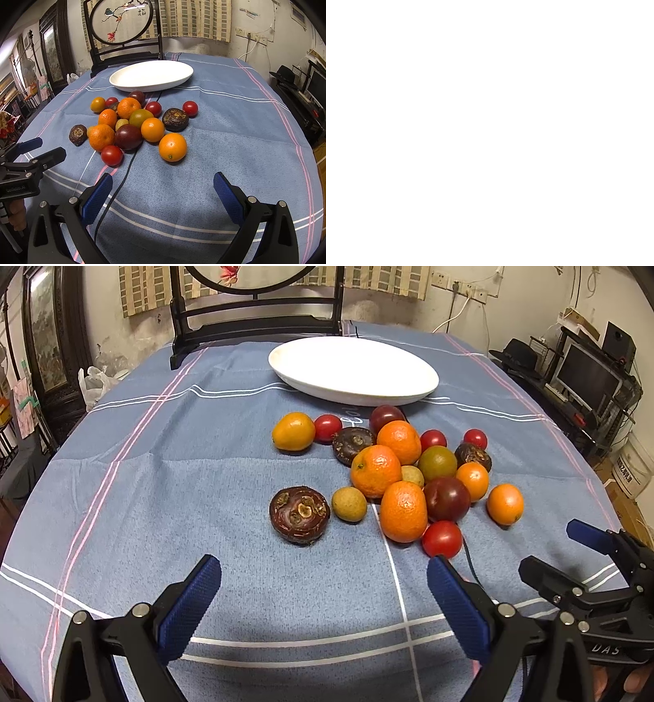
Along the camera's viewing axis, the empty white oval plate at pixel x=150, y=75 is 37.7 cm out.
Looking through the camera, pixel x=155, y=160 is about 17.2 cm away.
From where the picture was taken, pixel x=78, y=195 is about 13.4 cm away.
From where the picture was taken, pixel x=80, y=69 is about 123.6 cm away.
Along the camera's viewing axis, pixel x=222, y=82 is 33.4 cm out.
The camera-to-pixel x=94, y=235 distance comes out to 10.0 cm.
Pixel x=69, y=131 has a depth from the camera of 23.3 cm.
